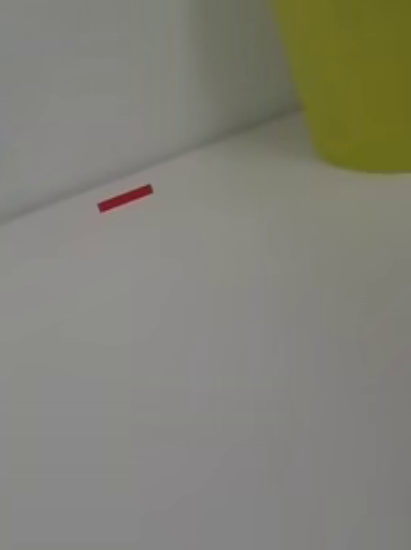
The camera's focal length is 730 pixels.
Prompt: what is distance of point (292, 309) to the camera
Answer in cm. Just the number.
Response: 42.0

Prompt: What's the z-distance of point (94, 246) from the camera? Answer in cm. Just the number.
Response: 55.3

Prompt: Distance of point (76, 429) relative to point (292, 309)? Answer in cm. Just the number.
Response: 14.0

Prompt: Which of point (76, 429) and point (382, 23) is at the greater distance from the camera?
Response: point (382, 23)

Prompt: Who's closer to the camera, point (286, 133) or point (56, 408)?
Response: point (56, 408)

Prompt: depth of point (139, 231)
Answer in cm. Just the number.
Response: 55.3

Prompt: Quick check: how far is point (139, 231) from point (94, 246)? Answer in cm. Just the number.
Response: 3.5

